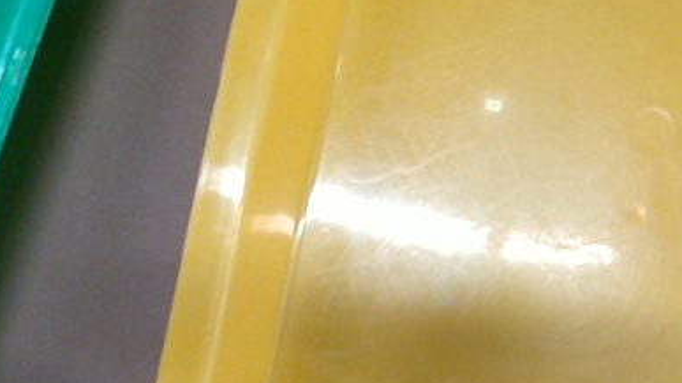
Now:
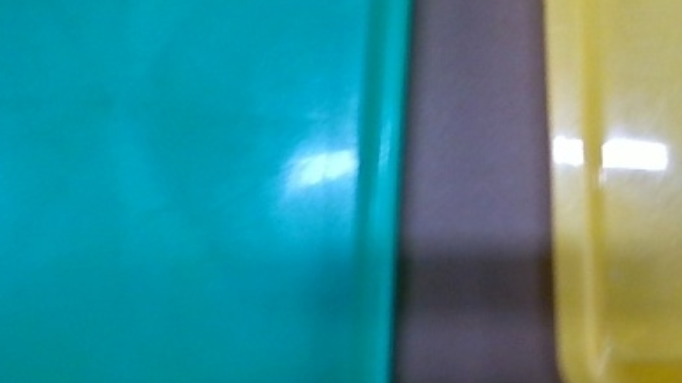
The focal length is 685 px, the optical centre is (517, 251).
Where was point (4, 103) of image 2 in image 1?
out of view
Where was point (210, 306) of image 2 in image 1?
out of view
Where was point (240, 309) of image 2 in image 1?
out of view
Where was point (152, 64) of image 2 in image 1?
out of view
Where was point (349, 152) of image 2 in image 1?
out of view
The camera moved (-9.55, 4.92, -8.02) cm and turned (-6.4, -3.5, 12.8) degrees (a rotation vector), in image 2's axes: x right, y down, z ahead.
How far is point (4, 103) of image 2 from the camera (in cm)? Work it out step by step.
Match in image 1: out of view, so can't triangulate
Depth by eye ≈ 29.6 cm
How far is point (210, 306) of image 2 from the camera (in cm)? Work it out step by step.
Match in image 1: out of view, so can't triangulate
Depth by eye ≈ 30.4 cm
